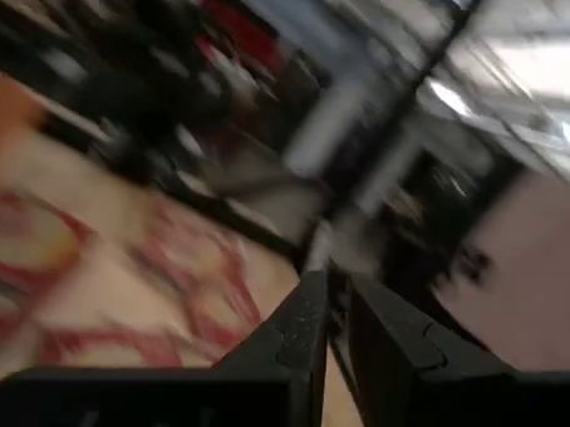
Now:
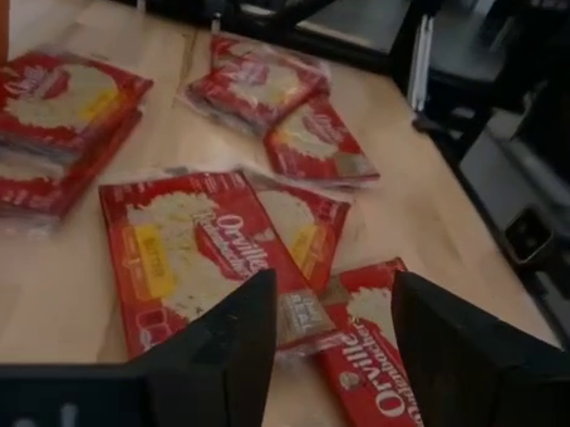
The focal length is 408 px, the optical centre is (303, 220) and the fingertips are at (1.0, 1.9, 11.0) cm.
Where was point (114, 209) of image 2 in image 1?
[54, 350]
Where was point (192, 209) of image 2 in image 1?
[119, 357]
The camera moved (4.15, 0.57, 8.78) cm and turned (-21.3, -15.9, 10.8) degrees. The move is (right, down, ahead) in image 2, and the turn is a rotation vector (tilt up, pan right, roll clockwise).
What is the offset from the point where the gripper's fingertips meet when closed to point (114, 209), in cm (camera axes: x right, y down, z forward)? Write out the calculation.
In image 1: (54, 350)
Lens distortion: small
Corrected for the turn = (54, 350) rotated by (21.3, 15.9, -10.8) degrees = (209, 216)
Parallax in x = 209 - 114 = 95 px
Pixels from centre = 209 - 303 = -94 px
Depth = (focal length * move right - pixels from centre * move ahead) / parallax = (408 * 4.15 - (-94) * 8.78) / 95 = (1693.2 - (-825.32)) / 95 = 2518.52 / 95 = 26.5 cm
Right of the camera = (x - centre x) * depth / focal length = (114 - 303) * 26.5 / 408 = -12.3 cm
Down from the camera = (y - centre y) * depth / focal length = (209 - 220) * 26.5 / 408 = -0.7 cm
From the fingertips = (right, down, depth) - fingertips = (-12.3, -0.7, 26.5) - (1.0, 1.9, 11.0) = (-13.3, -2.6, 15.5) cm
Would closing now pinch that exact spot? no
